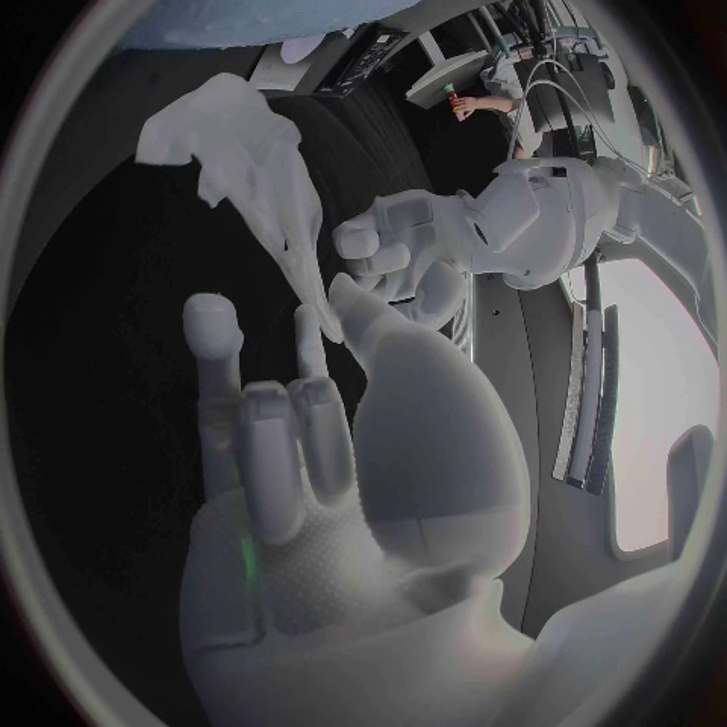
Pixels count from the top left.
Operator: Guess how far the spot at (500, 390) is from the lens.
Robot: ~1.37 metres.
